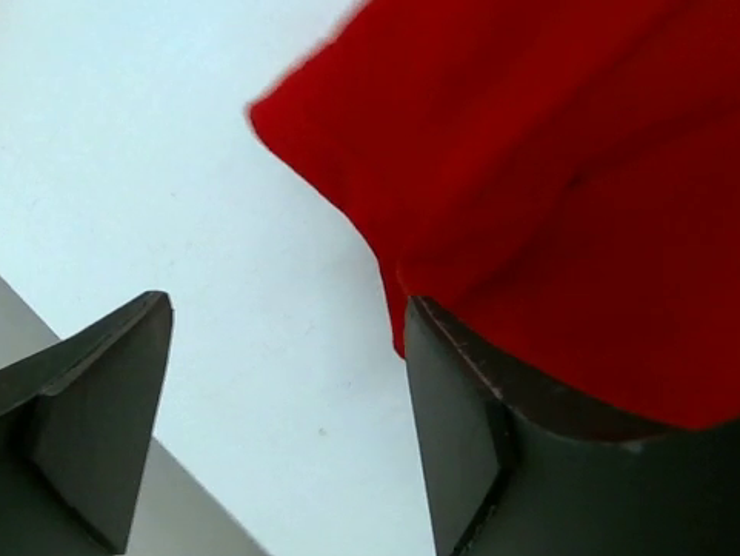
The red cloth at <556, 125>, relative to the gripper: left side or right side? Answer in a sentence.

From the hand's current position, the red cloth at <556, 125> is to the right.

